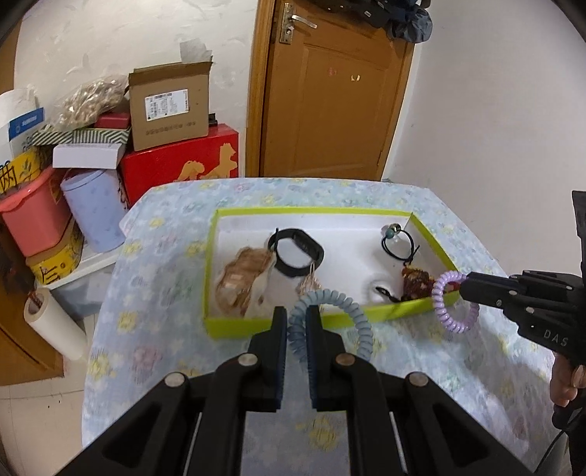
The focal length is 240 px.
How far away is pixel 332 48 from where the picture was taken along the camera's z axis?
0.763 m

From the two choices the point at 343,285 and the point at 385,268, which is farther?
the point at 385,268

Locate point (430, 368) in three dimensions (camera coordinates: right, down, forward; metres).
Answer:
(0.131, 0.123, 0.175)

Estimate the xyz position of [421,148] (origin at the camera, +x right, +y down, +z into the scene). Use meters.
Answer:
(0.773, -0.553, 1.226)

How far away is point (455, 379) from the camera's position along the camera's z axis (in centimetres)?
16.3

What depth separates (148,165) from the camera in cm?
60.5

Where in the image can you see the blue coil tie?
(331,318)

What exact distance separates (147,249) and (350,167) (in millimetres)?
1222

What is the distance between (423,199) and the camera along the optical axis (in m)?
0.446

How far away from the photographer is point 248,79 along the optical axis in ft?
2.470

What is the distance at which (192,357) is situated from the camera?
0.553 feet

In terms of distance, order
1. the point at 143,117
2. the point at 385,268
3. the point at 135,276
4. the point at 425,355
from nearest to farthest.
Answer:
the point at 425,355 → the point at 135,276 → the point at 385,268 → the point at 143,117

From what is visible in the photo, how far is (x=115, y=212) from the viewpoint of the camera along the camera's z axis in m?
0.553

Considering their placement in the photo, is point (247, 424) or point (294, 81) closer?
point (247, 424)

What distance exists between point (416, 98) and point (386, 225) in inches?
51.34

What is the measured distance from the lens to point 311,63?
78.1cm

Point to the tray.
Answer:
[265, 325]

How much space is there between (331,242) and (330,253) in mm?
22

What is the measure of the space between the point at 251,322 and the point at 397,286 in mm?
173
